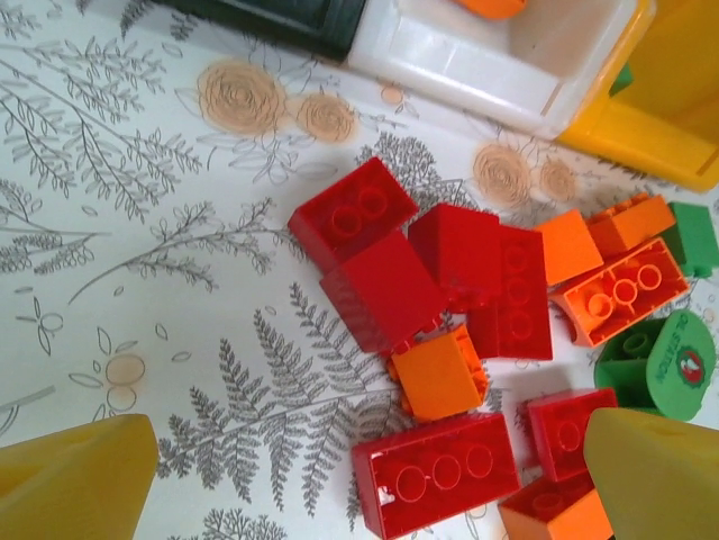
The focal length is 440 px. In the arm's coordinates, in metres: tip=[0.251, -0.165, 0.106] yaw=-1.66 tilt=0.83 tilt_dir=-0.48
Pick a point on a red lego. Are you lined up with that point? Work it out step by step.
Red lego: at (422, 475)
Spot straight below the gripper: (282, 420)
Error right in the image ≈ 0.051 m
Error up in the image ≈ -0.021 m
Image right, in the arm's axes = (cos(yaw), sin(yaw)) = (cos(-1.66), sin(-1.66)) = (-0.089, -0.996)
Image up, in the arm's axes = (-sin(yaw), cos(yaw)) = (0.996, -0.089)
Move = error right × image right + error up × image up = 0.051 × (-0.089, -0.996) + (-0.021) × (0.996, -0.089) = (-0.025, -0.049) m
New position = tip + move = (0.251, -0.165) + (-0.025, -0.049) = (0.226, -0.214) m
Distance to move = √((-0.025)² + (-0.049)²) = 0.055 m
Lined up (within 0.02 m)? 0.055 ≥ 0.02, so no
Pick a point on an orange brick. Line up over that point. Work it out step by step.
Orange brick: at (573, 253)
Spot straight below the gripper: (282, 420)
Error right in the image ≈ 0.140 m
Error up in the image ≈ 0.078 m
Image right, in the arm's axes = (cos(yaw), sin(yaw)) = (cos(-1.66), sin(-1.66)) = (-0.089, -0.996)
Image up, in the arm's axes = (-sin(yaw), cos(yaw)) = (0.996, -0.089)
Move = error right × image right + error up × image up = 0.140 × (-0.089, -0.996) + 0.078 × (0.996, -0.089) = (0.065, -0.146) m
New position = tip + move = (0.251, -0.165) + (0.065, -0.146) = (0.316, -0.311) m
Distance to move = √(0.065² + (-0.146)²) = 0.160 m
Lined up before the move (within 0.02 m)? 0.160 ≥ 0.02, so no
